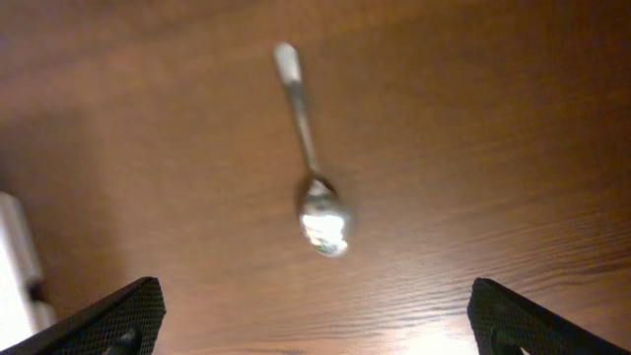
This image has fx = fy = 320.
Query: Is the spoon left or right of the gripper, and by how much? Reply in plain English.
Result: The TCP must translate sideways to align with the spoon, by 0.8 centimeters right.
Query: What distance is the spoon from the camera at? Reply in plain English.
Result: Looking through the camera, the spoon is about 28.8 centimeters away.
